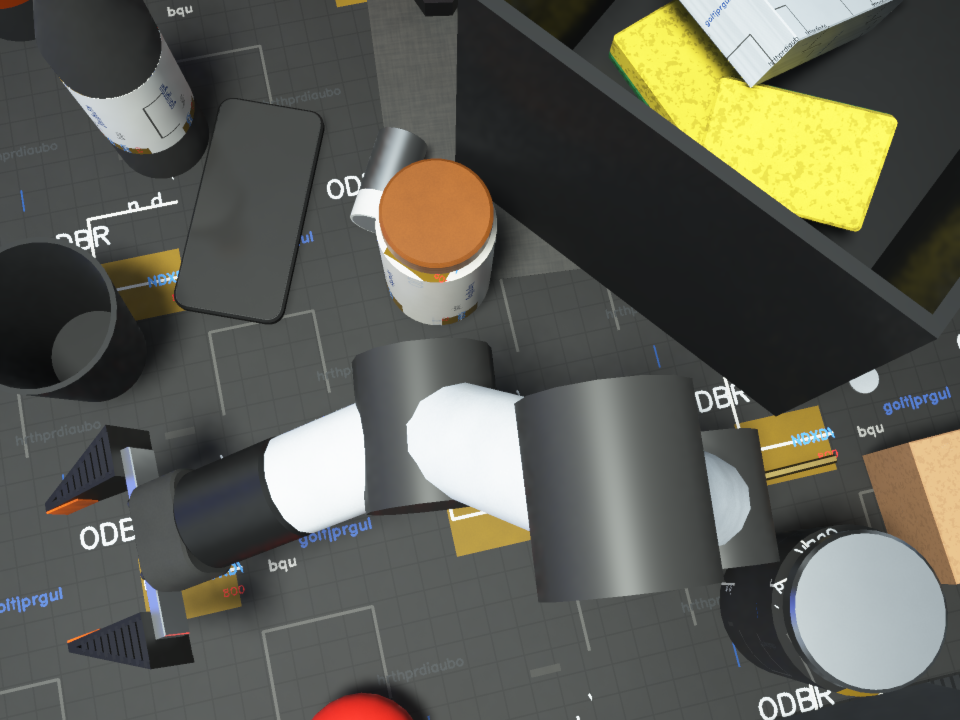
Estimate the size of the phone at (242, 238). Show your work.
True size: about 14.6 cm
Edges: (226, 317), (272, 104)
Apparent size = sqrt((272 - 226)^2 + (317 - 104)^2) = 218 px
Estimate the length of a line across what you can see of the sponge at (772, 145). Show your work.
True size: about 10.4 cm
Edges: (705, 128), (879, 174)
Apparent size = sqrt((879 - 705)^2 + (174 - 128)^2) = 180 px
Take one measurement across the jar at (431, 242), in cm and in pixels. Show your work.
True size: about 6.3 cm
Edges: (378, 242), (494, 242)
Apparent size = 494 - 378 = 116 px
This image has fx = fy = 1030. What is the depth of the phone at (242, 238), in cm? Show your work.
Distance from the camera = focal length * true size / apparent size = 1030 * 14.6 / 218 = 69.0 cm
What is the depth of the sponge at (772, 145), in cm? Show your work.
Distance from the camera = focal length * true size / apparent size = 1030 * 10.4 / 180 = 59.5 cm
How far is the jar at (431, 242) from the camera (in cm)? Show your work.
Distance from the camera = focal length * true size / apparent size = 1030 * 6.3 / 116 = 55.9 cm
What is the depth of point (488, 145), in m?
0.598
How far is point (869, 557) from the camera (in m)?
0.507
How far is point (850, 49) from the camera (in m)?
0.701
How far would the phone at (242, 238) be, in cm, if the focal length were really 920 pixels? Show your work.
Distance from the camera = focal length * true size / apparent size = 920 * 14.6 / 218 = 61.6 cm
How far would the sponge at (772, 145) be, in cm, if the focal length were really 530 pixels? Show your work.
Distance from the camera = focal length * true size / apparent size = 530 * 10.4 / 180 = 30.6 cm
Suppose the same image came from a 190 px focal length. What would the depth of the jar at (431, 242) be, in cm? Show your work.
Distance from the camera = focal length * true size / apparent size = 190 * 6.3 / 116 = 10.3 cm
